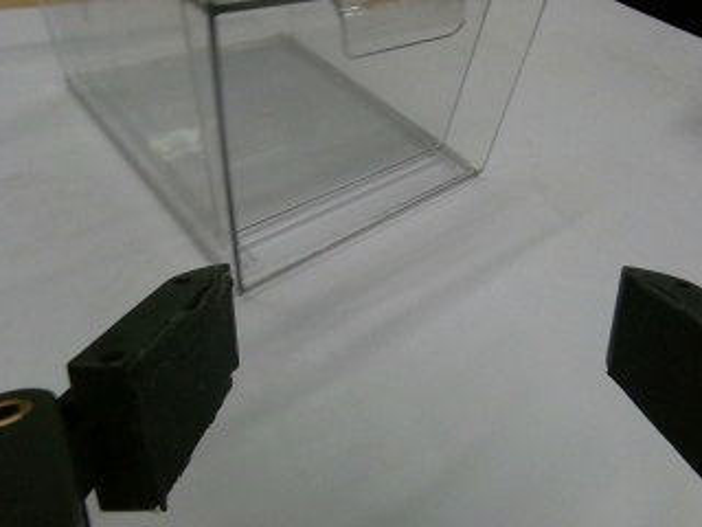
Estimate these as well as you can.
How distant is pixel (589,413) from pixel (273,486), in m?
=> 0.120 m
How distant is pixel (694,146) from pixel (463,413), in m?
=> 0.294 m
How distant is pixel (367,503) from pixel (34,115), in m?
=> 0.258 m
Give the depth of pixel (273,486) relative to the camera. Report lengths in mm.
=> 151 mm
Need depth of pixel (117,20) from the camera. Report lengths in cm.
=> 18.8 cm
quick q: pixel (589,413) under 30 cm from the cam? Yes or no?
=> yes
